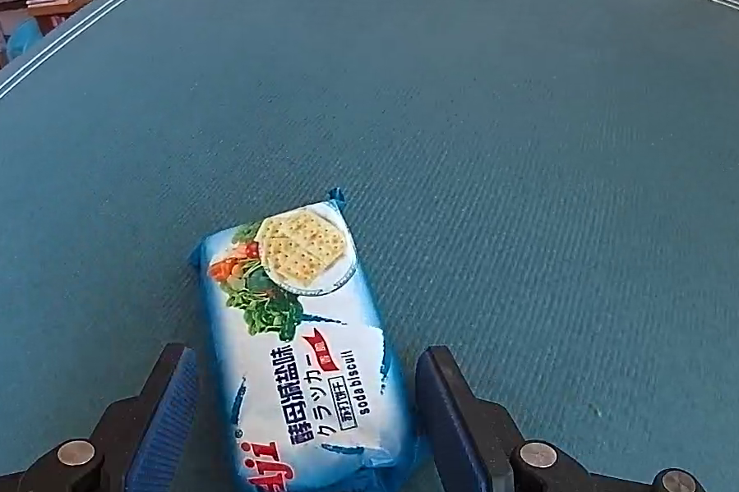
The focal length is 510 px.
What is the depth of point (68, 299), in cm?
17.0
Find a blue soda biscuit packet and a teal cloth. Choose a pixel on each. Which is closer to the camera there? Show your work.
Blue soda biscuit packet: pixel (318, 410), depth ≈ 10.8 cm
Teal cloth: pixel (670, 213), depth ≈ 14.7 cm
Depths: 10.8 < 14.7
Answer: blue soda biscuit packet
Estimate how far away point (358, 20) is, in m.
0.27
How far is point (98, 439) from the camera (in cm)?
8.1
